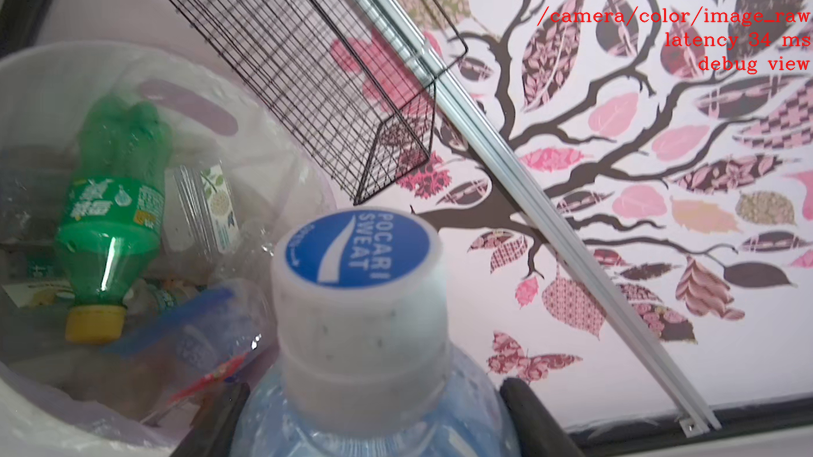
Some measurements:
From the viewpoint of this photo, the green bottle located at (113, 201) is 10.2 inches away.
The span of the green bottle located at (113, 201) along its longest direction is 6.9 inches.
